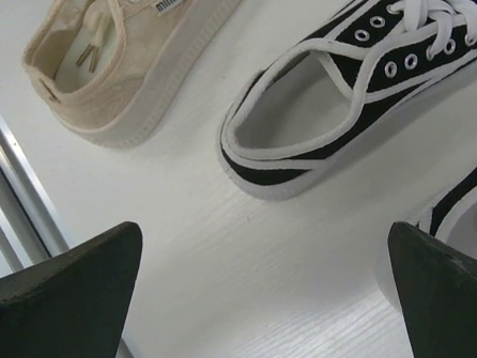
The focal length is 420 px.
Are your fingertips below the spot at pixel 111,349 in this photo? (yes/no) no
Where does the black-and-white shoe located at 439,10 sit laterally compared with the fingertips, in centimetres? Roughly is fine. 10 centimetres right
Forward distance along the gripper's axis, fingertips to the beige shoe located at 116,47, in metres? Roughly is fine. about 0.15 metres
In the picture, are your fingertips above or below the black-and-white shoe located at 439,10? below
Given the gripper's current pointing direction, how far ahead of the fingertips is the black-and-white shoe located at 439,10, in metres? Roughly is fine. about 0.15 metres
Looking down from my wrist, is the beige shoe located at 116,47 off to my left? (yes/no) yes
